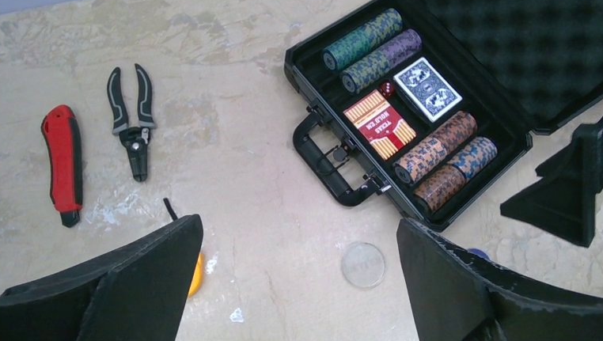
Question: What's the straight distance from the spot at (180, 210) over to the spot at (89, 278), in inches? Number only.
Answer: 15.5

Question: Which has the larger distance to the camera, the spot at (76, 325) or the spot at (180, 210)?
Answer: spot at (180, 210)

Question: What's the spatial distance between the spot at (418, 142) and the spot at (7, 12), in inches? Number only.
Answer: 25.0

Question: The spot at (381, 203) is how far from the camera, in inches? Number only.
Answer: 18.9

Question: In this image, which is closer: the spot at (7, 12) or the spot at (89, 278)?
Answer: spot at (89, 278)

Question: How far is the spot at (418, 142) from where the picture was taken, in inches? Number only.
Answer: 19.0

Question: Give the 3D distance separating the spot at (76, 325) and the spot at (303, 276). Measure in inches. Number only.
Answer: 15.4

